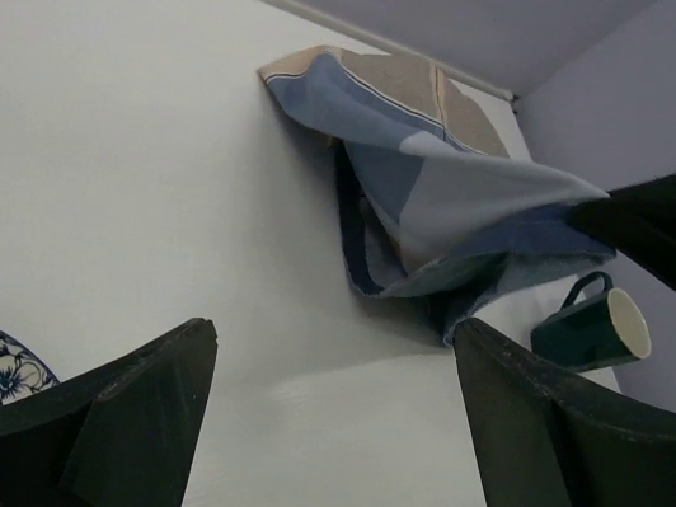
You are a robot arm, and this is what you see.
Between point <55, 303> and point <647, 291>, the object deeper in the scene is point <647, 291>.
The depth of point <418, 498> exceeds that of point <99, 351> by 9.9 cm.
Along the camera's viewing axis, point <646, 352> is 53.3 cm out.
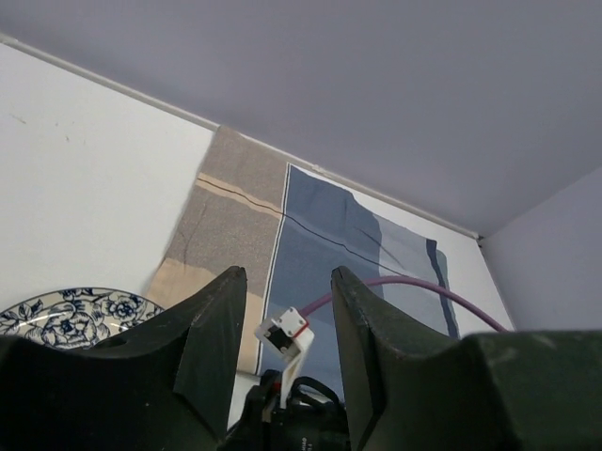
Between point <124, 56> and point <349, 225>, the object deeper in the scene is point <349, 225>.
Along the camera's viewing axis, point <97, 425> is 5.0 cm out.
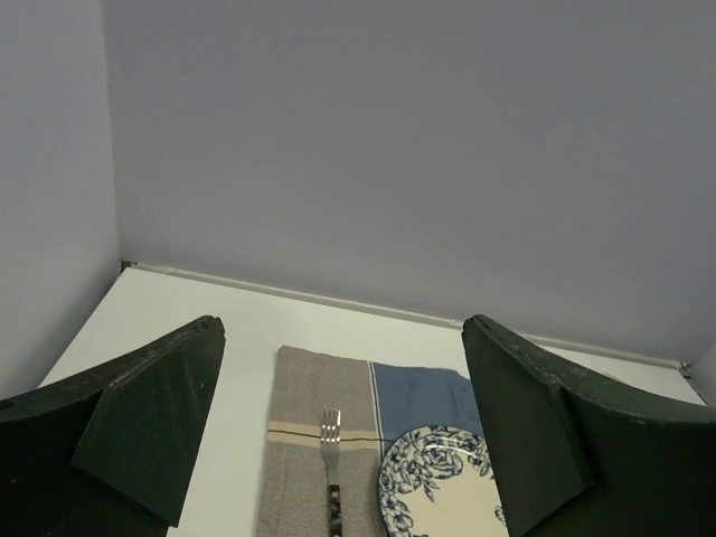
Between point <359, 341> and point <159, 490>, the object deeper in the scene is point <359, 341>.
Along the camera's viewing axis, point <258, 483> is 48.7 cm out.
